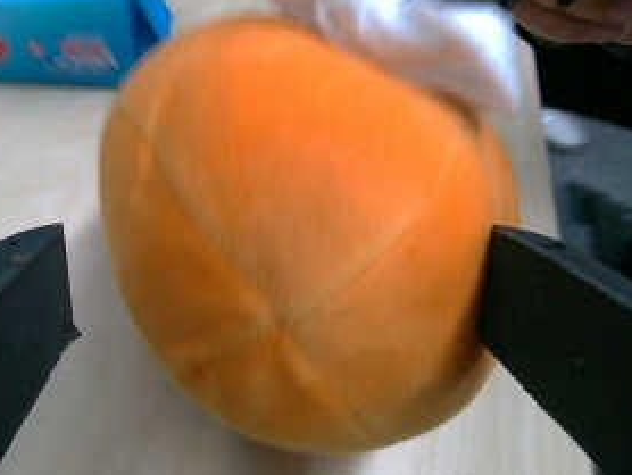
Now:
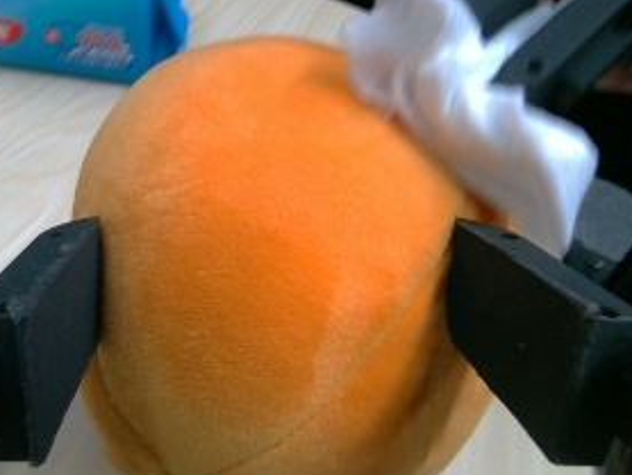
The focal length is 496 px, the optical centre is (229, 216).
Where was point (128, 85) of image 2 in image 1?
[114, 87]
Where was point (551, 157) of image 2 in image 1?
moved
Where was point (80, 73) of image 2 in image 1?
[68, 82]
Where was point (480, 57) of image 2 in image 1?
moved
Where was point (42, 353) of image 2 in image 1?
on the gripper
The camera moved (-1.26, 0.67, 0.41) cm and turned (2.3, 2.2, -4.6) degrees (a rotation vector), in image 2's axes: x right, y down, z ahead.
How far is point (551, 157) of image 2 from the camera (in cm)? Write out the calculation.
Match in image 1: it moved, so can't triangulate
Depth ~ 8.8 cm
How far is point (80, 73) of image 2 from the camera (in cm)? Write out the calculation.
Match in image 1: (68, 82)
Lens distortion: small
With the camera's turn undone = (68, 82) rotated by (-2.3, -2.2, 4.6) degrees = (59, 88)
Parallax in x = 59 - 80 = -21 px
Pixels from centre = 59 - 229 = -170 px
Depth = (focal length * move right - pixels from centre * move ahead) / parallax = (496 * (-1.26) - (-170) * 0.41) / (-21) = (-624.96 - (-69.7)) / (-21) = -555.26 / (-21) = 26.4 cm
